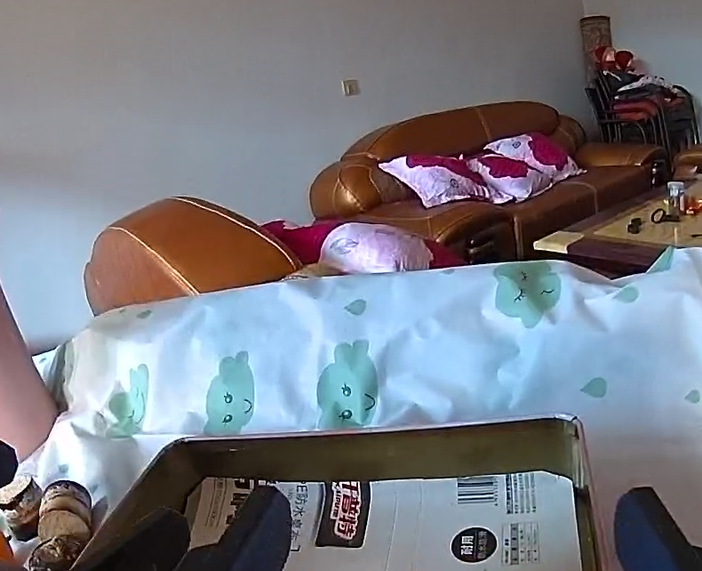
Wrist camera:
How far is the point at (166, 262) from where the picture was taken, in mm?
1283 millimeters
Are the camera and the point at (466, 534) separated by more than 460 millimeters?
nope
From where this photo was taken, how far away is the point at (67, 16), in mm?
2033 millimeters
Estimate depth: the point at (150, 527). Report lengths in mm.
134 millimeters
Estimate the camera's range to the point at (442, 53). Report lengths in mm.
3255 millimeters
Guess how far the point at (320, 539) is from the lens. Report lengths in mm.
232 millimeters
